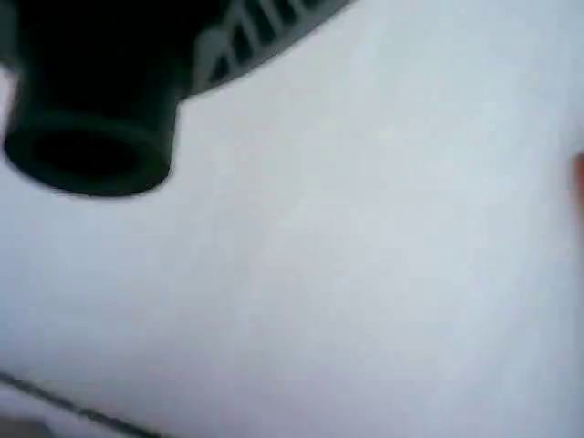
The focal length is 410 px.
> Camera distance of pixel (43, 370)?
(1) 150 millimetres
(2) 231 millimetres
(2) 231 millimetres
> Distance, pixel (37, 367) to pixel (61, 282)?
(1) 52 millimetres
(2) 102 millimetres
(1) 52 millimetres
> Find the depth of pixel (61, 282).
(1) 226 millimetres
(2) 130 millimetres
(1) 226 millimetres
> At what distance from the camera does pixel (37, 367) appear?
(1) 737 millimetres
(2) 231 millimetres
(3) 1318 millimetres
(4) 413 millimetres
(2) 231 millimetres
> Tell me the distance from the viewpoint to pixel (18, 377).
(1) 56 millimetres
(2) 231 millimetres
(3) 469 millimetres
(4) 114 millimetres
(2) 231 millimetres
